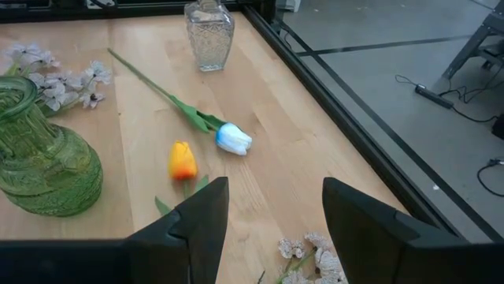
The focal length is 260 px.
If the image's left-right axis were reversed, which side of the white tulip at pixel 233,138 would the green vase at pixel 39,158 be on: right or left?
right
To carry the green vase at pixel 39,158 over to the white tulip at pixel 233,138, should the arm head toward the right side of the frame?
yes
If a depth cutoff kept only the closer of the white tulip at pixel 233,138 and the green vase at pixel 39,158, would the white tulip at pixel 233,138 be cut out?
yes
